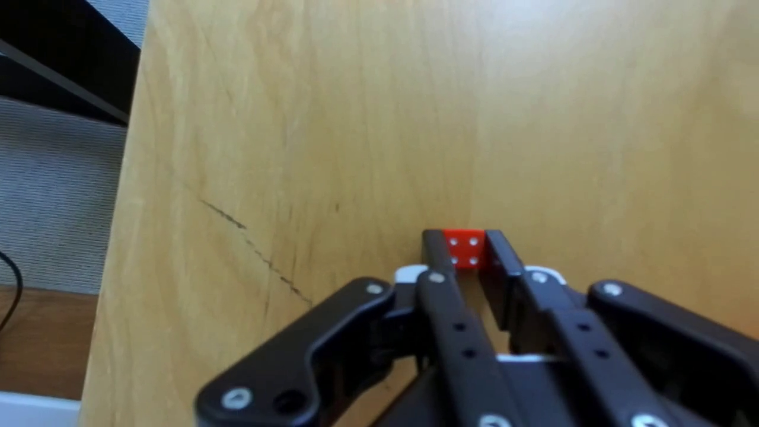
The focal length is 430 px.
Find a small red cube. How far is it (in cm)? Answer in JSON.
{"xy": [465, 250], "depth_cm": 16.9}
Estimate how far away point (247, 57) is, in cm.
18.4
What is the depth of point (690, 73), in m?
0.185
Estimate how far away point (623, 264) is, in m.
0.177
